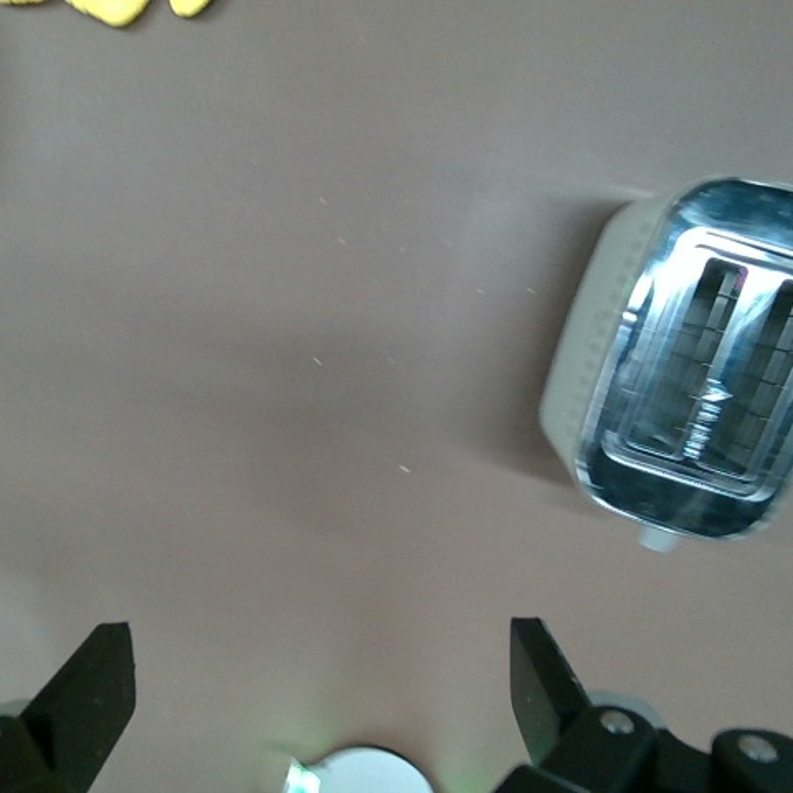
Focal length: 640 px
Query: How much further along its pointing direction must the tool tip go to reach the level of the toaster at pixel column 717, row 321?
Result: around 29 cm
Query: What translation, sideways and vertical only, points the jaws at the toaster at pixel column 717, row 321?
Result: 26 cm right / 8 cm up
